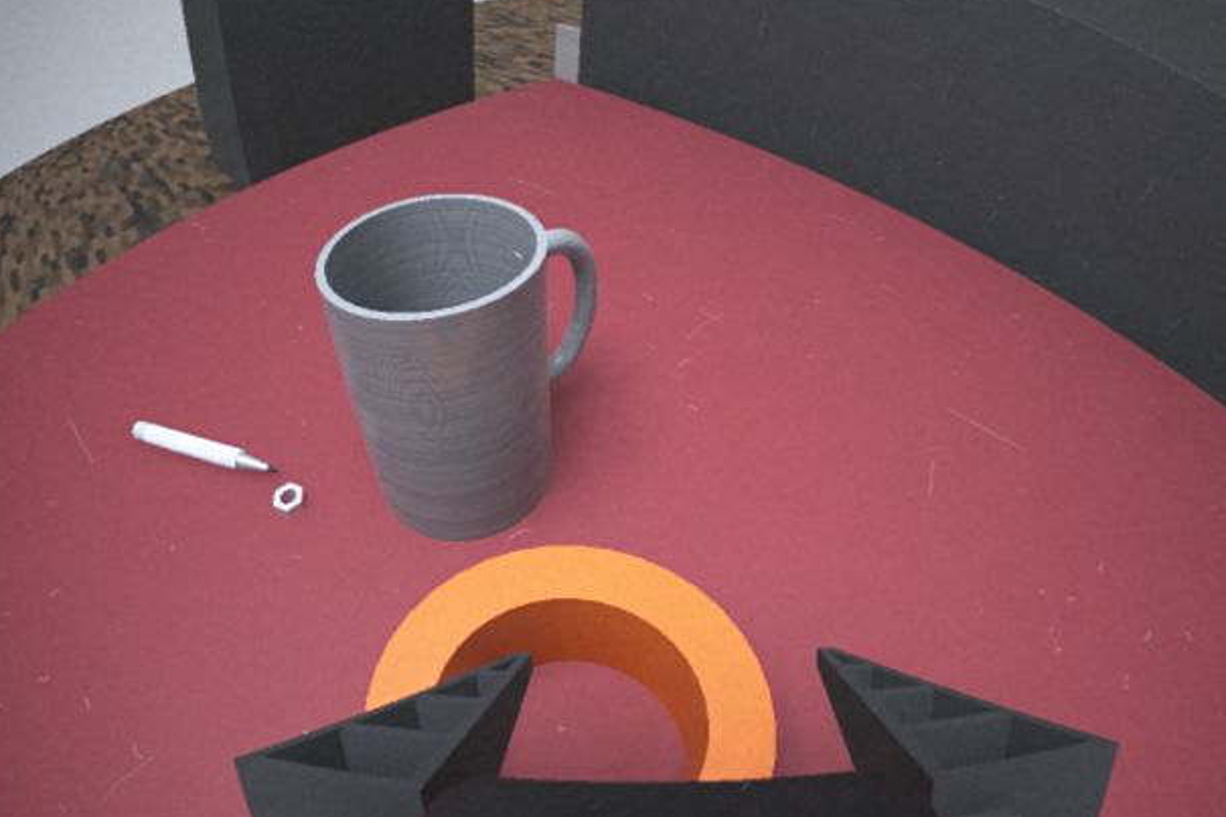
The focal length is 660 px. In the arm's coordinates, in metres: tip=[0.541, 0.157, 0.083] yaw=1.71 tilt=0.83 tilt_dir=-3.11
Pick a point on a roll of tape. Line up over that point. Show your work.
Roll of tape: at (600, 629)
Where the gripper would land, going straight down: (647, 752)
Offset right in the picture ~ -0.018 m
Offset up in the picture ~ 0.032 m
Picture right, in the arm's axes = (cos(yaw), sin(yaw)) = (cos(1.71), sin(1.71)) = (-0.139, 0.990)
Picture up, in the arm's axes = (-sin(yaw), cos(yaw)) = (-0.990, -0.139)
Move = offset right * picture right + offset up * picture up = -0.018 * (-0.139, 0.990) + 0.032 * (-0.990, -0.139) = (-0.029, -0.022) m
Target = tip + move = (0.541, 0.157) + (-0.029, -0.022) = (0.512, 0.135) m
Length of the move = sqrt((-0.029)**2 + (-0.022)**2) = 0.036 m
Already lined up (within 0.02 m)? 0.036 >= 0.02, so no
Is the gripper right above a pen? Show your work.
Pen: at (199, 449)
Where the gripper would land, going straight down: (647, 752)
Offset right in the picture ~ -0.212 m
Offset up in the picture ~ 0.109 m
Picture right, in the arm's axes = (cos(yaw), sin(yaw)) = (cos(1.71), sin(1.71)) = (-0.139, 0.990)
Picture up, in the arm's axes = (-sin(yaw), cos(yaw)) = (-0.990, -0.139)
Move = offset right * picture right + offset up * picture up = -0.212 * (-0.139, 0.990) + 0.109 * (-0.990, -0.139) = (-0.078, -0.225) m
Target = tip + move = (0.541, 0.157) + (-0.078, -0.225) = (0.463, -0.068) m
Length of the move = sqrt((-0.078)**2 + (-0.225)**2) = 0.238 m
Lined up (within 0.02 m)? 0.238 >= 0.02, so no
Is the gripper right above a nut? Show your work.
Nut: at (286, 497)
Where the gripper would land, going straight down: (647, 752)
Offset right in the picture ~ -0.158 m
Offset up in the picture ~ 0.093 m
Picture right, in the arm's axes = (cos(yaw), sin(yaw)) = (cos(1.71), sin(1.71)) = (-0.139, 0.990)
Picture up, in the arm's axes = (-sin(yaw), cos(yaw)) = (-0.990, -0.139)
Move = offset right * picture right + offset up * picture up = -0.158 * (-0.139, 0.990) + 0.093 * (-0.990, -0.139) = (-0.070, -0.169) m
Target = tip + move = (0.541, 0.157) + (-0.070, -0.169) = (0.471, -0.012) m
Length of the move = sqrt((-0.070)**2 + (-0.169)**2) = 0.183 m
Lined up (within 0.02 m)? 0.183 >= 0.02, so no
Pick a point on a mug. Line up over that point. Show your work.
Mug: at (458, 365)
Where the gripper would land, going straight down: (647, 752)
Offset right in the picture ~ -0.064 m
Offset up in the picture ~ 0.084 m
Picture right, in the arm's axes = (cos(yaw), sin(yaw)) = (cos(1.71), sin(1.71)) = (-0.139, 0.990)
Picture up, in the arm's axes = (-sin(yaw), cos(yaw)) = (-0.990, -0.139)
Move = offset right * picture right + offset up * picture up = -0.064 * (-0.139, 0.990) + 0.084 * (-0.990, -0.139) = (-0.074, -0.075) m
Target = tip + move = (0.541, 0.157) + (-0.074, -0.075) = (0.467, 0.082) m
Length of the move = sqrt((-0.074)**2 + (-0.075)**2) = 0.105 m
Already lined up (within 0.02 m)? 0.105 >= 0.02, so no
